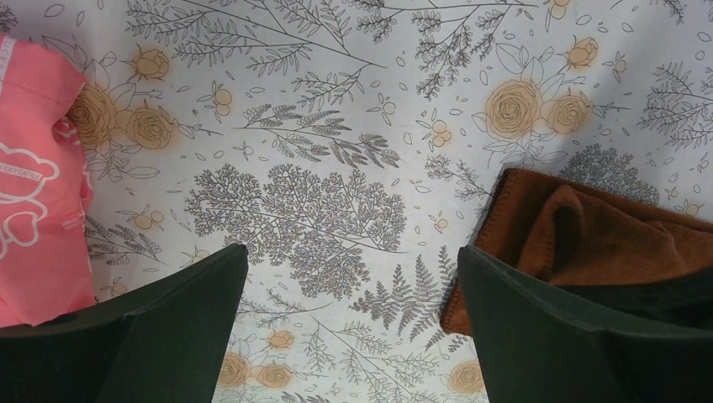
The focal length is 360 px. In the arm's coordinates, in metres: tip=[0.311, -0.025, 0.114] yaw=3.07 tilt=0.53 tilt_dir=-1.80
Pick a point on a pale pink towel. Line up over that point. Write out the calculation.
Pale pink towel: pixel (45, 189)
Going straight down, the gripper lands at: (340, 179)
Error right in the picture ≈ -0.160 m
Error up in the picture ≈ 0.012 m, ignoring height (the point only appears below the landing spot because of the viewpoint)
Picture right, in the arm's axes = (cos(yaw), sin(yaw)) = (cos(3.07), sin(3.07)) = (-0.997, 0.072)
Picture up, in the arm's axes = (-sin(yaw), cos(yaw)) = (-0.072, -0.997)
Move = error right × picture right + error up × picture up = -0.160 × (-0.997, 0.072) + 0.012 × (-0.072, -0.997) = (0.159, -0.023) m
Target = tip + move = (0.311, -0.025) + (0.159, -0.023) = (0.470, -0.048) m
Length of the move = √(0.159² + (-0.023)²) = 0.161 m
Lined up before moving (within 0.02 m)? 0.161 ≥ 0.02, so no
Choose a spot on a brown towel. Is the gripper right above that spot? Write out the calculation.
Brown towel: pixel (580, 237)
Going straight down, the gripper lands at: (340, 179)
Error right in the picture ≈ 0.177 m
Error up in the picture ≈ -0.043 m
Picture right, in the arm's axes = (cos(yaw), sin(yaw)) = (cos(3.07), sin(3.07)) = (-0.997, 0.072)
Picture up, in the arm's axes = (-sin(yaw), cos(yaw)) = (-0.072, -0.997)
Move = error right × picture right + error up × picture up = 0.177 × (-0.997, 0.072) + (-0.043) × (-0.072, -0.997) = (-0.173, 0.056) m
Target = tip + move = (0.311, -0.025) + (-0.173, 0.056) = (0.138, 0.031) m
Length of the move = √((-0.173)² + 0.056²) = 0.182 m
Lined up (within 0.02 m)? 0.182 ≥ 0.02, so no
